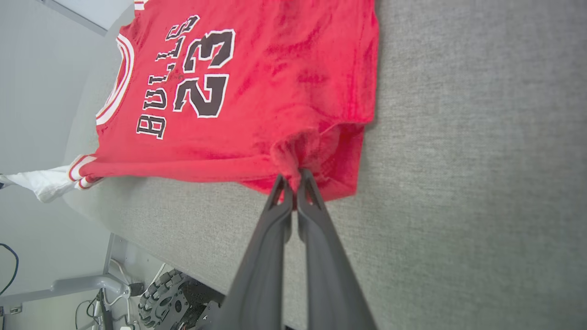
> What's the depth of the spot at (395, 165) in this frame?
About 13.2 cm.
> For this photo, is the spot at (159, 203) or the spot at (442, 185) closer to the camera?
The spot at (442, 185).
> Depth comparison between the spot at (424, 282) and the spot at (133, 179): which is farther?
The spot at (133, 179).
> What's the camera depth reading for the spot at (491, 77)?
About 11.2 cm.
